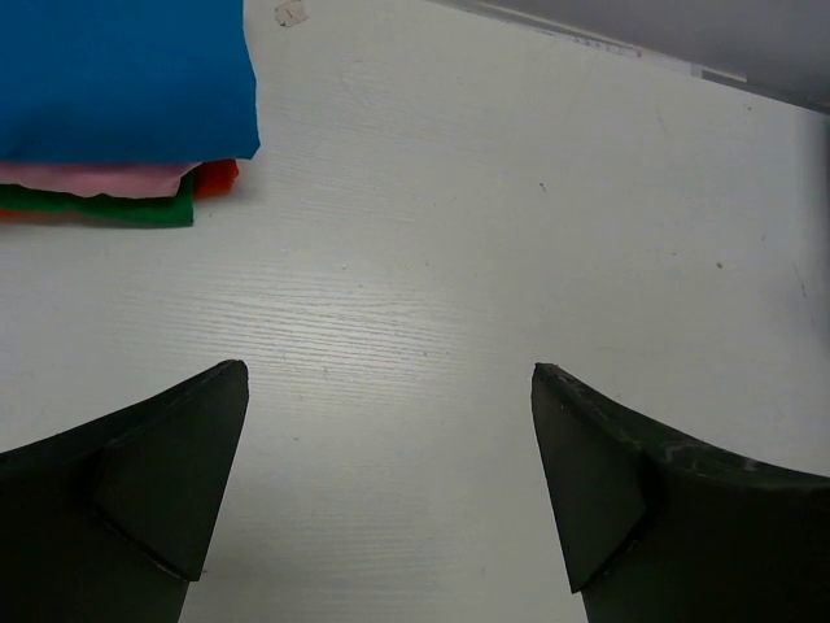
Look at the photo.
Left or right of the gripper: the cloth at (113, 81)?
left
